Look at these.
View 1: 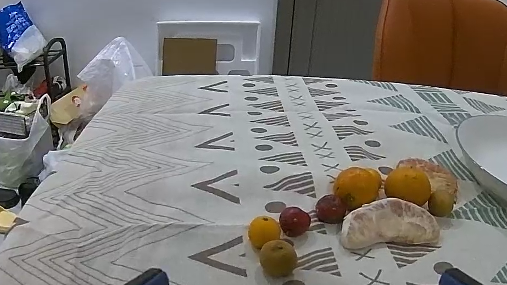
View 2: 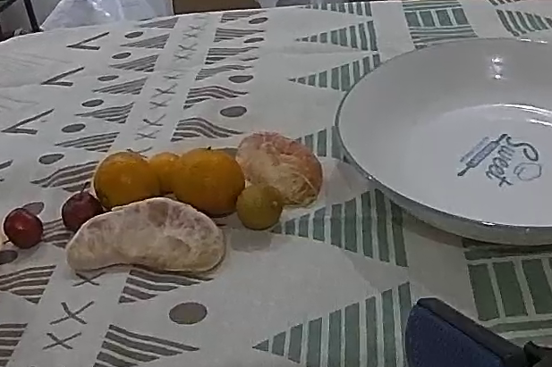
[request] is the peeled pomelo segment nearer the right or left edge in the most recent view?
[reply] left
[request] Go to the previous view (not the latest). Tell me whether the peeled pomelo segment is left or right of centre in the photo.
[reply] right
